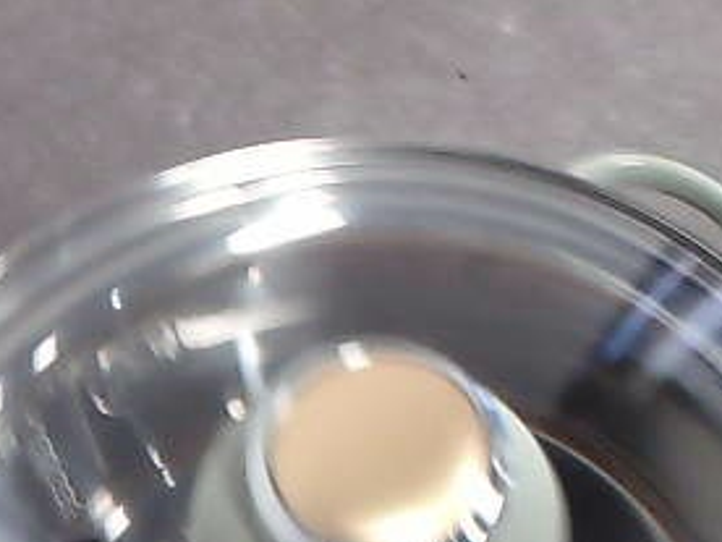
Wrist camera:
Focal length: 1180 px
Question: Which one is closer up, the spot at <27, 310> or the spot at <605, 103>?
(A) the spot at <605, 103>
(B) the spot at <27, 310>
Answer: (B)

Question: I'd like the distance from the camera to the spot at <283, 213>.
(A) 22.8 centimeters
(B) 16.2 centimeters
(C) 32.1 centimeters
(D) 45.1 centimeters
Answer: (C)

Question: What margin of depth does the spot at <265, 268> have over the spot at <427, 501>?
(A) 20.4 centimeters
(B) 11.5 centimeters
Answer: (B)

Question: At what distance from the camera does the spot at <542, 268> appear?
(A) 63.2 centimeters
(B) 15.9 centimeters
(C) 31.7 centimeters
Answer: (C)

